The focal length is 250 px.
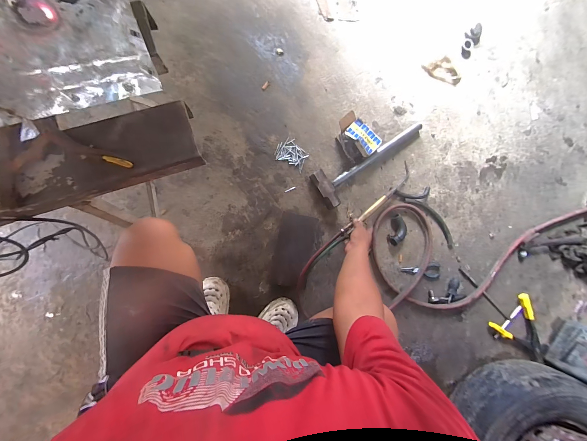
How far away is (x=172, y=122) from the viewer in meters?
0.385

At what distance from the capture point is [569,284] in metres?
1.187

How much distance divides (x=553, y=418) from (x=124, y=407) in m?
1.377

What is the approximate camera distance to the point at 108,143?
382mm

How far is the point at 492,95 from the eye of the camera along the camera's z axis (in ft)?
3.137

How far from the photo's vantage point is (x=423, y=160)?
972 millimetres

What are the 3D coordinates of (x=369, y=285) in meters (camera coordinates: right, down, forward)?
(0.178, 0.151, 0.580)

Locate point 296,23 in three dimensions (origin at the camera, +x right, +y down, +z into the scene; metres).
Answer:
(0.011, -0.734, 0.925)

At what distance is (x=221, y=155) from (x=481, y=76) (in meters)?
1.043

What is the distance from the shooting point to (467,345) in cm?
104.6

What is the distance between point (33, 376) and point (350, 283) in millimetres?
1059

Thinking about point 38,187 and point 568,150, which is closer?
point 38,187

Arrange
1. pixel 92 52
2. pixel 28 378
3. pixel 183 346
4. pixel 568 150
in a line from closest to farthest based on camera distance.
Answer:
pixel 92 52 → pixel 183 346 → pixel 28 378 → pixel 568 150

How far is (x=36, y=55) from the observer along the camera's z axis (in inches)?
9.65

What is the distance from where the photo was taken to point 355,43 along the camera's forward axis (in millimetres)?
937

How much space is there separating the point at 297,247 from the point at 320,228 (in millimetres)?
137

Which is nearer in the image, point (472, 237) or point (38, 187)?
point (38, 187)

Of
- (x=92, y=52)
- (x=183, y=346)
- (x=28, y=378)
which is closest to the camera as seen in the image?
(x=92, y=52)

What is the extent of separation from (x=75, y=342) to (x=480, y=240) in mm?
1540

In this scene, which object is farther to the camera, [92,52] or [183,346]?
[183,346]

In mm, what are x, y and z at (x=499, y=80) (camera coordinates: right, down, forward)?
(794, -538, 956)

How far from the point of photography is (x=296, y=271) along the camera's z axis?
0.867m

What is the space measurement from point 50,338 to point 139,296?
0.635 meters
